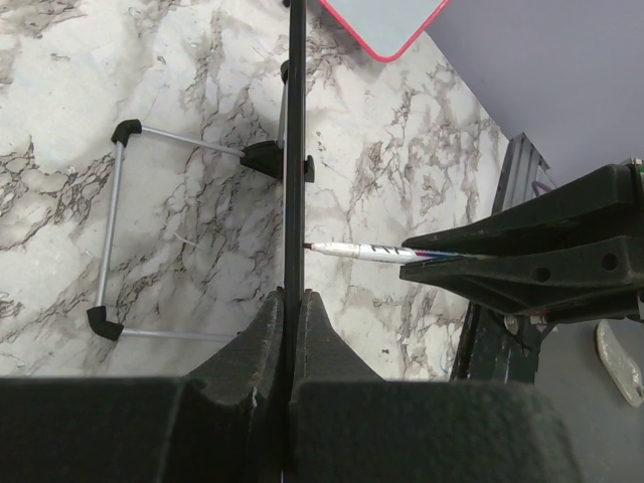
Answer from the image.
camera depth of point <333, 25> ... 21.1 inches
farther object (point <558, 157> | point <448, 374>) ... Point <558, 157>
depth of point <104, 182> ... 11.7 inches
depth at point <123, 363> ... 10.7 inches
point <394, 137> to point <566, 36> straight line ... 13.9 inches
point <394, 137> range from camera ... 21.4 inches
